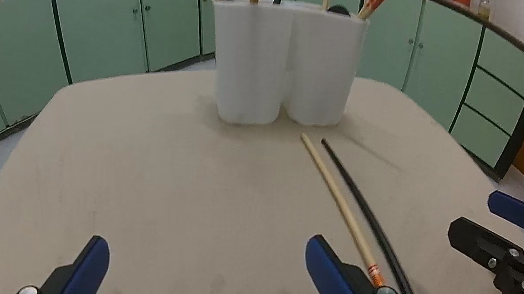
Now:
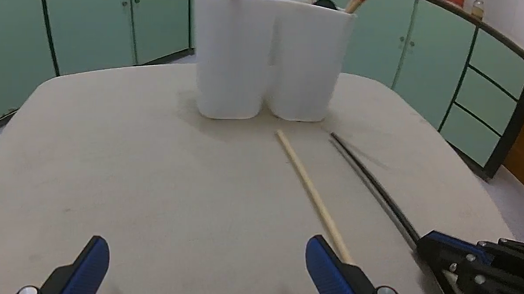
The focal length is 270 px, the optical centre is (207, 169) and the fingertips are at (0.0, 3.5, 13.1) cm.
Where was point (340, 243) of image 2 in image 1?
[363, 245]
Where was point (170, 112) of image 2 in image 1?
[189, 118]
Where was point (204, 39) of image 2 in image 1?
[223, 47]
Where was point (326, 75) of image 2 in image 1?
[341, 80]
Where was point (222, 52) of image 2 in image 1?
[242, 58]
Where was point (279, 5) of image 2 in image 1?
[296, 13]
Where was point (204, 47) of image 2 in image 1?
[224, 54]
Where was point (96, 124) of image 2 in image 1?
[116, 128]
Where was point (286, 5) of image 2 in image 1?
[302, 12]
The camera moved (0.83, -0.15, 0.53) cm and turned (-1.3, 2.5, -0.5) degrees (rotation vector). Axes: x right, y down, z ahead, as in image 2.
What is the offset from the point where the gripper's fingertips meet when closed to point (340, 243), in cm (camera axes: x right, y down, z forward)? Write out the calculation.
In image 1: (363, 245)
Lens distortion: too large to triangulate
Estimated depth ~ 15.7 cm
Right of the camera ~ 8.7 cm
Down from the camera ~ 4.9 cm
From the fingertips = (right, down, depth) - fingertips = (8.7, 4.9, 15.7) - (0.0, 3.5, 13.1) = (8.7, 1.4, 2.6) cm
Is that point where the fingertips would close? no
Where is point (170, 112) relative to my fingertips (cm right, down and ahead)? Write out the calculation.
In image 1: (189, 118)
Lens distortion: small
Without the rotation = (189, 118) rotated by (1.3, -2.5, 0.5) degrees = (177, 111)
Disparity in x = 177 - 170 = 7 px, too small to triangulate
Estimated depth ~ 27.4 cm
Right of the camera = (x - centre x) * depth / focal length = (170 - 207) * 27.4 / 270 = -3.8 cm
Down from the camera = (y - centre y) * depth / focal length = (112 - 169) * 27.4 / 270 = -5.8 cm
From the fingertips = (right, down, depth) - fingertips = (-3.8, -5.8, 27.4) - (0.0, 3.5, 13.1) = (-3.8, -9.3, 14.3) cm
Is that point where the fingertips would close? no
